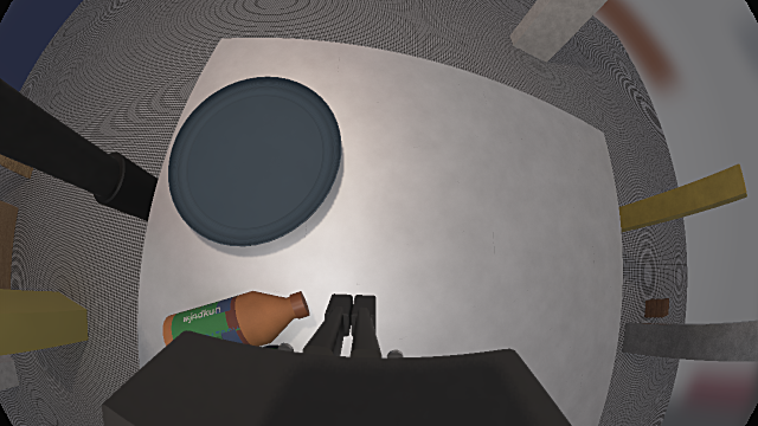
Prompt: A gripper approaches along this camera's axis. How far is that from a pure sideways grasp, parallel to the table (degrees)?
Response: 74 deg.

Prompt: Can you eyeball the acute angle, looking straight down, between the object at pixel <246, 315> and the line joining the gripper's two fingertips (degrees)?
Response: 22 deg.

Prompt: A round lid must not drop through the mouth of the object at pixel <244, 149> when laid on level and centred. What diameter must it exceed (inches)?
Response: 9.9 inches.

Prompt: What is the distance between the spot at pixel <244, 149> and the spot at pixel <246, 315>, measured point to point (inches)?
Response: 8.7 inches.

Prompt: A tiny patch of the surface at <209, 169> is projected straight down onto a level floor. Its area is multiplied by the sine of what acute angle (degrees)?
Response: 90 deg.

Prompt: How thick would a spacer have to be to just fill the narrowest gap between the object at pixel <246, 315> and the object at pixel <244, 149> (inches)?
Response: 2.1 inches.

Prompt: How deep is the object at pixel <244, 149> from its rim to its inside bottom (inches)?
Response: 0.7 inches.

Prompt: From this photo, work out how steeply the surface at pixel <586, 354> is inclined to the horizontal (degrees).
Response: 0 deg.

